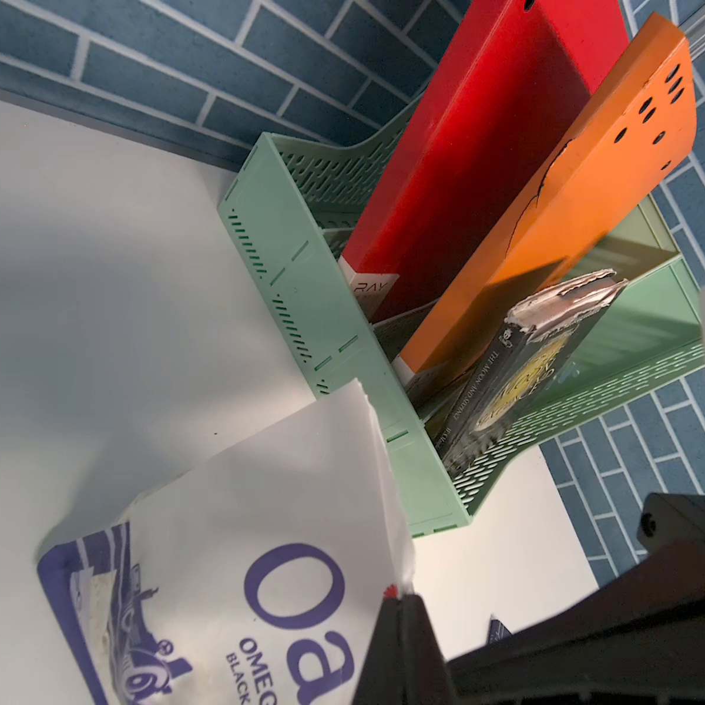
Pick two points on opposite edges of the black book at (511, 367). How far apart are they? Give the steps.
Real span: about 16.7 cm
Endpoints: (441, 457), (586, 274)
Span in pixels = sqrt((586 - 441)^2 + (457 - 274)^2) = 233 px
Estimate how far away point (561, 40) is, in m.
0.240
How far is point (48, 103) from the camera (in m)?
0.289
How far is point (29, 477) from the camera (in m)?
0.202
